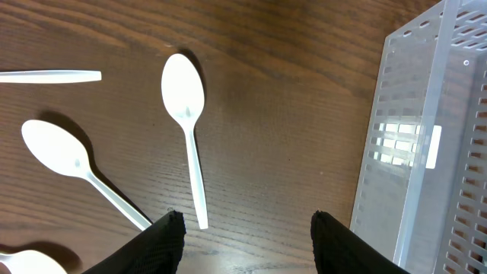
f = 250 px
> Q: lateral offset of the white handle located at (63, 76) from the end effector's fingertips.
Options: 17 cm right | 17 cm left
17 cm left
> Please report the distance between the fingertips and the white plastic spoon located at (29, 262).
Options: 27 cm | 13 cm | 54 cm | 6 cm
27 cm
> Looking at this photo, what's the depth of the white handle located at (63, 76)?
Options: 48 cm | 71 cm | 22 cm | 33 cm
22 cm
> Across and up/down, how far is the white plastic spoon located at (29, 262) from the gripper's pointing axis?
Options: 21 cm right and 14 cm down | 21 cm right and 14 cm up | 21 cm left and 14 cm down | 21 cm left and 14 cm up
21 cm left and 14 cm down
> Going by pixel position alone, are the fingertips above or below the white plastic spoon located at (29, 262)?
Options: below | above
above
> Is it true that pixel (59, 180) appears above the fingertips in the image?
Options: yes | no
yes
